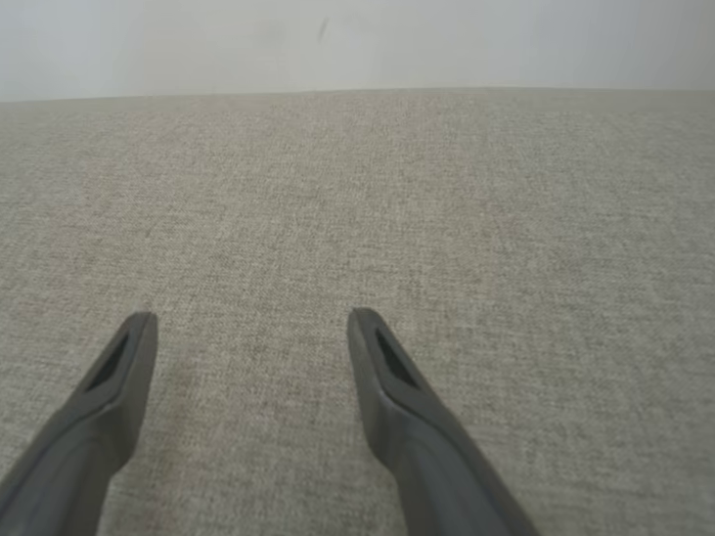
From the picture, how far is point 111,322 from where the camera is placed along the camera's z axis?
0.119 m

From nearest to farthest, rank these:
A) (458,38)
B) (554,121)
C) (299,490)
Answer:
(299,490) → (554,121) → (458,38)

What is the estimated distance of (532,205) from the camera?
16.3cm

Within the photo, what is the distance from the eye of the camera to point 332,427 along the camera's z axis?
9.7 cm

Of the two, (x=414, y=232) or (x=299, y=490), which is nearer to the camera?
(x=299, y=490)

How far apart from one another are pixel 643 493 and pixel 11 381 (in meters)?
0.136

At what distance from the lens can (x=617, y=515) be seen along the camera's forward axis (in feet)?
0.285

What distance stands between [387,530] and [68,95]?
0.529 metres

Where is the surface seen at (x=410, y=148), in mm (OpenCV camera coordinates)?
(19, -46, 199)

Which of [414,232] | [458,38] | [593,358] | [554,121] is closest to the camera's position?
[593,358]

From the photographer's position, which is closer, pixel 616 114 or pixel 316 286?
pixel 316 286

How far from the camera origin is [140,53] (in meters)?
0.433

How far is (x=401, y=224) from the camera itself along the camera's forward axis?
0.154 meters

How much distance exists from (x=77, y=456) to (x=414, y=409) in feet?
0.177

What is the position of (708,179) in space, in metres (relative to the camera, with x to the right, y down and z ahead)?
(0.113, -0.028, 0.178)

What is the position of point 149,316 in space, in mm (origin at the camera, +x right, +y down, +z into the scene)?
(-44, 10, 96)

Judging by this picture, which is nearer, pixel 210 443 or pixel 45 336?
pixel 210 443

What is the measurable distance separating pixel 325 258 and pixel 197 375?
51 mm

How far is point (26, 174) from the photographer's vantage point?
0.187m

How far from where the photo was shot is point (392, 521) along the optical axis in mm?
84

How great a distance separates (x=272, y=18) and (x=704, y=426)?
1.350 ft

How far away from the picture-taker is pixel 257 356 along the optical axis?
0.364ft
